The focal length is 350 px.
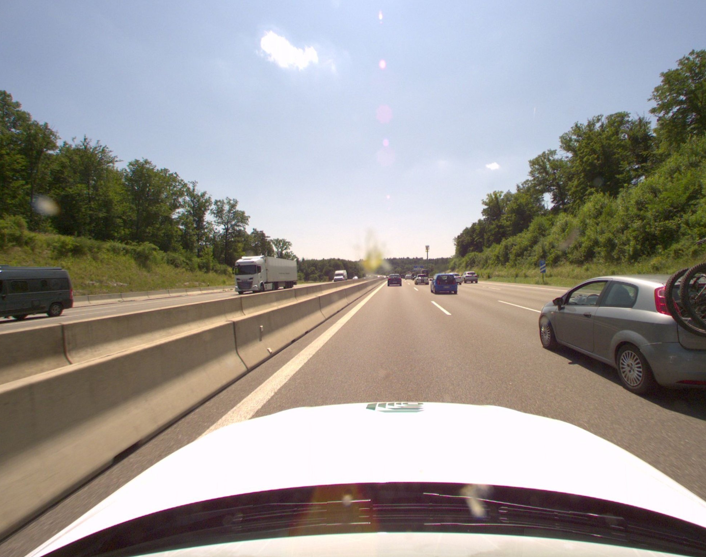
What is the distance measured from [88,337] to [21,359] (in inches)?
39.4

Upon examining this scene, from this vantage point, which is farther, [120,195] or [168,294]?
[120,195]

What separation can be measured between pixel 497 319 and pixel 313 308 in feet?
18.8

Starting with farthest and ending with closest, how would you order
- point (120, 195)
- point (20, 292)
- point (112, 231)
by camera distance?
point (120, 195)
point (112, 231)
point (20, 292)

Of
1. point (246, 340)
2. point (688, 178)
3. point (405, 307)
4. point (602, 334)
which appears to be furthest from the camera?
point (688, 178)

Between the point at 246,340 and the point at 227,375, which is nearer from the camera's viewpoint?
the point at 227,375

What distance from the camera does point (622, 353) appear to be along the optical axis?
13.7 ft

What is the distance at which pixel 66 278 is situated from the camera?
20964 millimetres

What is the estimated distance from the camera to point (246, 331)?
20.1 feet

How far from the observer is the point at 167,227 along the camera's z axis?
78.5 m

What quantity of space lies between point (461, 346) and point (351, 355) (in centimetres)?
224

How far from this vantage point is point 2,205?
51969 mm

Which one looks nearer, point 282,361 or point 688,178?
point 282,361

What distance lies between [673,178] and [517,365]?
41.5 m

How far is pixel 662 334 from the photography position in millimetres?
3494

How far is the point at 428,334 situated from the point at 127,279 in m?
46.2

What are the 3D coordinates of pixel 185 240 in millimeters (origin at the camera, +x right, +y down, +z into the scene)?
(-35450, -8125, 79808)

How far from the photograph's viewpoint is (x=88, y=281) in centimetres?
2238

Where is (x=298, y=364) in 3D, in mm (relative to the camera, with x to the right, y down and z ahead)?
(-883, 1442, 6151)

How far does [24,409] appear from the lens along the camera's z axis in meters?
2.65

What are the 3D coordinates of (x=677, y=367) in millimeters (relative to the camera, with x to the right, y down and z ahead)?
(3360, 909, 3293)

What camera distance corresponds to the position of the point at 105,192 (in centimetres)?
6458

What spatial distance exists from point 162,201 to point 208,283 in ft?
63.2
